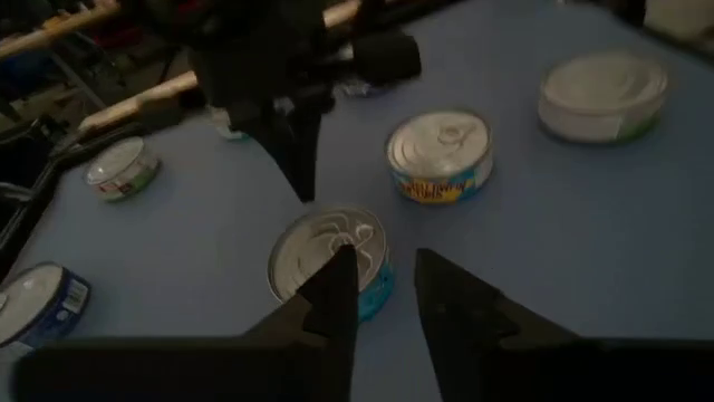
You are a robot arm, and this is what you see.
Q: Which of the gripper's sides, left or right, faces the barcode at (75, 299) from the wrist camera's view?
Options: right | left
A: left
Q: After flipping this image so top swaps with bottom, is the barcode on the right or left?
Options: right | left
A: left
